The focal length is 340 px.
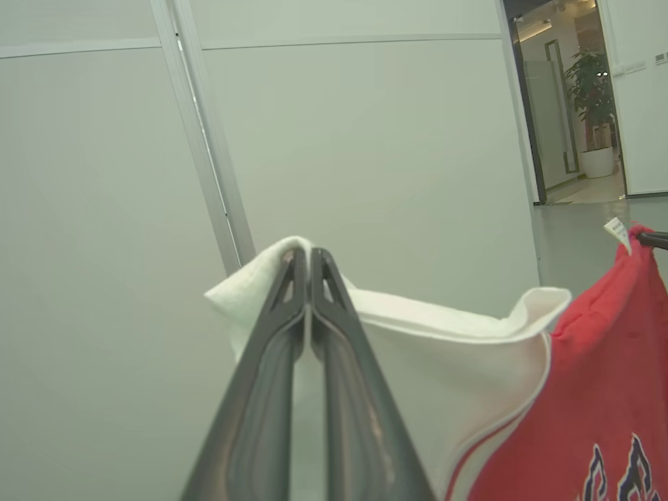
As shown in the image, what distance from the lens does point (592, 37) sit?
3.456 m

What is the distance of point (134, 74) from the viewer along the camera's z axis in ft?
1.907

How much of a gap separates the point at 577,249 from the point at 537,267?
1871mm

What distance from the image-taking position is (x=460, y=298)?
1065mm

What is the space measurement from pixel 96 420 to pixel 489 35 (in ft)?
4.668

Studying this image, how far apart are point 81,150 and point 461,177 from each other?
3.144ft

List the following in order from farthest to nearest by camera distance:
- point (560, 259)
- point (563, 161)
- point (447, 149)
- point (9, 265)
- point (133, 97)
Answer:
point (563, 161)
point (560, 259)
point (447, 149)
point (133, 97)
point (9, 265)

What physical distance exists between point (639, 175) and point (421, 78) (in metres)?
3.569

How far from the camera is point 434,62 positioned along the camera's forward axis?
0.963 metres

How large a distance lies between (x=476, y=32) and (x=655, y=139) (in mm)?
3254

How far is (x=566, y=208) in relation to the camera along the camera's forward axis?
3.790 m

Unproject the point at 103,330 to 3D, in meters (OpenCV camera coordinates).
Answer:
(-0.413, 0.144, 0.569)

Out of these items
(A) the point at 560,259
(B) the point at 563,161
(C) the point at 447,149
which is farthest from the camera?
(B) the point at 563,161

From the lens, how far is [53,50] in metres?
0.511

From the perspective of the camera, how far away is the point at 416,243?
966 mm

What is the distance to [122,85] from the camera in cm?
57.1

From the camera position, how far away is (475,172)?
3.513ft

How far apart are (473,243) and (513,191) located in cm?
25.0

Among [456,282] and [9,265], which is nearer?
[9,265]

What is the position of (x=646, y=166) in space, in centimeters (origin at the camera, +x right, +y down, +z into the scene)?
(286.6, -77.4, 330.9)

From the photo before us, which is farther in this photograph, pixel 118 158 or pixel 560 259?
pixel 560 259

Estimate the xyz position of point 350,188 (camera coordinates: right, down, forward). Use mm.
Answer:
(40, -152, 845)

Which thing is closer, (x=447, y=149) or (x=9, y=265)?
(x=9, y=265)
